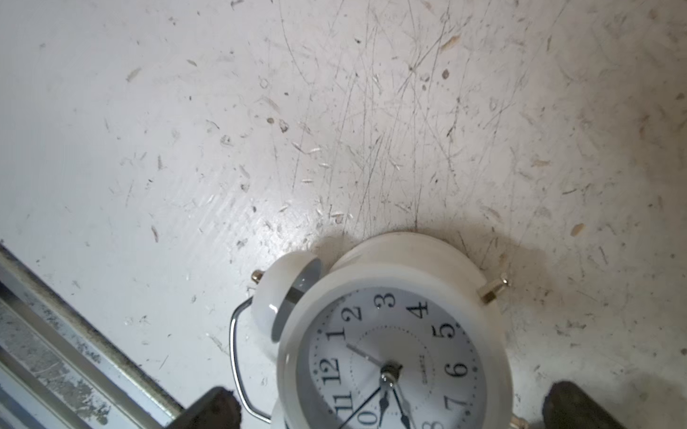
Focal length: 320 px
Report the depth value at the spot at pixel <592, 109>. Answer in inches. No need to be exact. Roughly 5 in.
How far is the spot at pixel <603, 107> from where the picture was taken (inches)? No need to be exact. Roughly 5 in.
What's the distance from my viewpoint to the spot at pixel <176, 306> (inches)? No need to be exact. Roughly 7 in.
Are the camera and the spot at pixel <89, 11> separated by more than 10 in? No.
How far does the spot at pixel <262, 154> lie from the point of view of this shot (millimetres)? Roughly 158 mm.
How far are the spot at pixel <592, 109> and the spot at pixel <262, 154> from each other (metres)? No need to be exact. Roughly 0.15 m.
